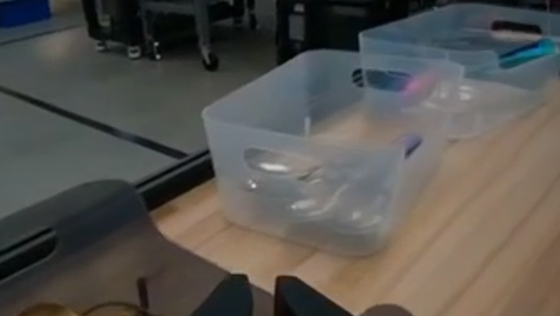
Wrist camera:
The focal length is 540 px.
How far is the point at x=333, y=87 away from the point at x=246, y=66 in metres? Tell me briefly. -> Close to 3.337 m.
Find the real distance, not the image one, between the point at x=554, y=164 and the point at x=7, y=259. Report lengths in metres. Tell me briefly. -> About 0.426 m, straight-line.
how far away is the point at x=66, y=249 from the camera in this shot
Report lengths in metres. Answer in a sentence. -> The point at x=66, y=249 sits about 0.268 m away.
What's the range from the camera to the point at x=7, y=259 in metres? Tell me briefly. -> Estimated at 0.246 m.
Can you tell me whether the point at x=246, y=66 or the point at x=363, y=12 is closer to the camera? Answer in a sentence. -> The point at x=363, y=12 is closest.
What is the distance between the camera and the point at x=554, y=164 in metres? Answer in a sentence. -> Its depth is about 0.475 m.
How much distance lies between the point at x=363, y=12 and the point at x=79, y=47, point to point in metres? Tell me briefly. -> Approximately 2.556 m.
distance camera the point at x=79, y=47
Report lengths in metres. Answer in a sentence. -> The depth is 4.414 m.
